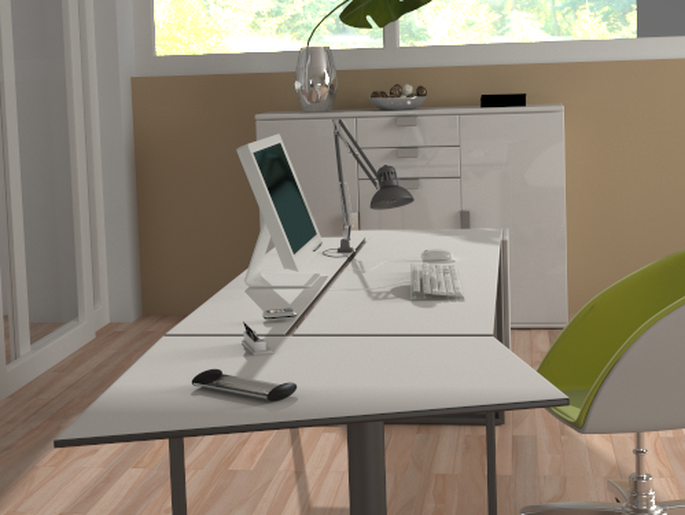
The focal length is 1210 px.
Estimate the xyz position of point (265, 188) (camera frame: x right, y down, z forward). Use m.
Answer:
(-0.21, -0.19, 3.36)

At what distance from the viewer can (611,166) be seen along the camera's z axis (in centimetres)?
618

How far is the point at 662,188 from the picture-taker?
6.17 metres

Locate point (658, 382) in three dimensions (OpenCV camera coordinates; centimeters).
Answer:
(77, 30, 299)

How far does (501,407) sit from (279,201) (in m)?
1.34

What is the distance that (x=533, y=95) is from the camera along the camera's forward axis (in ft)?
20.3

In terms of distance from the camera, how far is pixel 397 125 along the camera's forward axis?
5.88 metres

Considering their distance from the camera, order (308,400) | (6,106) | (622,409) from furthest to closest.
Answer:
1. (6,106)
2. (622,409)
3. (308,400)

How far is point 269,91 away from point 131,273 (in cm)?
123

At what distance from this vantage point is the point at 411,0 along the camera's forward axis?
5917 mm

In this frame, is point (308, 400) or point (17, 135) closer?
point (308, 400)

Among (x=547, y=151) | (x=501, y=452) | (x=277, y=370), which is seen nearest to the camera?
(x=277, y=370)

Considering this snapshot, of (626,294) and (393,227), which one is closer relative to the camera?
(626,294)

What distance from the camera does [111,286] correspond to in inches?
254

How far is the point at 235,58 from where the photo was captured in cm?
645

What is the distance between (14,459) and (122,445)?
0.38 meters

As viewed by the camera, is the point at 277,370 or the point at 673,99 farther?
the point at 673,99

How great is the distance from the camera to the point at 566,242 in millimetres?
5904

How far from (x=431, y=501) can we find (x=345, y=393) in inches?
57.0

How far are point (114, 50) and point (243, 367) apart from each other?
13.0 ft

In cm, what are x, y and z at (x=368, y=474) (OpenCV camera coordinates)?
(5, 46, 260)

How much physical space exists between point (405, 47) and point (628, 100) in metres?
1.18

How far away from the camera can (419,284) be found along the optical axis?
3.35 metres
